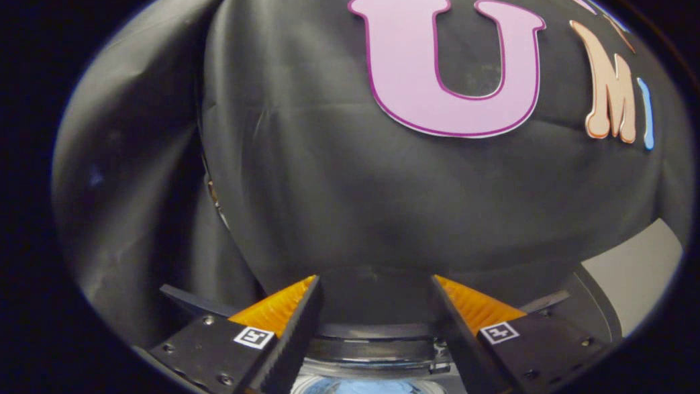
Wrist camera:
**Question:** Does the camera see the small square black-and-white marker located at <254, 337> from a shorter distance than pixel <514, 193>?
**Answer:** yes

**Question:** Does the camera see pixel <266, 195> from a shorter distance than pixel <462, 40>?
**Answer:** no

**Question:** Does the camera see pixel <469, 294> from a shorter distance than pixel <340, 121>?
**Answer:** yes

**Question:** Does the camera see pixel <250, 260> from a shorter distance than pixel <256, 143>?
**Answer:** no

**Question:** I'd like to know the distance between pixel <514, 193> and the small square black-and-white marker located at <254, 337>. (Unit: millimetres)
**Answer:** 375 mm

